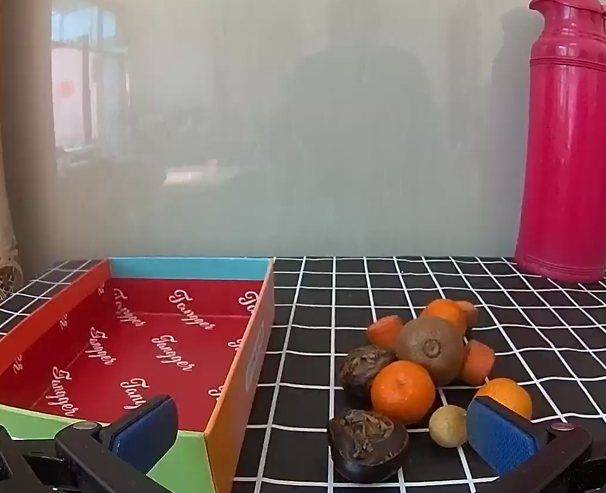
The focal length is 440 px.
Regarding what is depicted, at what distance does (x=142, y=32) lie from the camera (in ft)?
1.745

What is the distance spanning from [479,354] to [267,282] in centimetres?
16.2

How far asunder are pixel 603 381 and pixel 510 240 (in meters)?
0.333

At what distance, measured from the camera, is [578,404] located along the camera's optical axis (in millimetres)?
245

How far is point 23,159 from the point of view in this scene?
23.00 inches

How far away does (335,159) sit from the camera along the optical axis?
0.565m

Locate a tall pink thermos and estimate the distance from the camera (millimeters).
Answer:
[573,138], 432 millimeters

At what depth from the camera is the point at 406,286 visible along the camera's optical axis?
1.513 ft

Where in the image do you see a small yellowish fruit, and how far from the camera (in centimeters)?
[446,424], 21.8 centimeters

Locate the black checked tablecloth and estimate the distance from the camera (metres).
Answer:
(559, 334), 0.343 metres

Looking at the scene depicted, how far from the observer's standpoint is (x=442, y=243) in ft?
1.914

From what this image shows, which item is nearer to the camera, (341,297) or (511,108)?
(341,297)

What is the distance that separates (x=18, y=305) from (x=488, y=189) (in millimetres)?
604

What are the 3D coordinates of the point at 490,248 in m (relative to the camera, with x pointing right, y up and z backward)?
(0.263, 0.001, -0.579)

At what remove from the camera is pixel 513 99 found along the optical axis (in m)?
0.525

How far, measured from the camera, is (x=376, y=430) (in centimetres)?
20.6

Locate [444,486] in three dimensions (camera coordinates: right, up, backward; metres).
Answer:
(0.073, -0.123, -0.195)

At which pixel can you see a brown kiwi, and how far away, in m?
[431,348], 0.257 m

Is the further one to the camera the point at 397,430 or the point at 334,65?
the point at 334,65

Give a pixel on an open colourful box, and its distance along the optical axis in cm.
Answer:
(112,357), 31.9 cm

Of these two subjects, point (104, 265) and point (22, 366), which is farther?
point (104, 265)

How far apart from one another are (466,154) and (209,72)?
0.355m
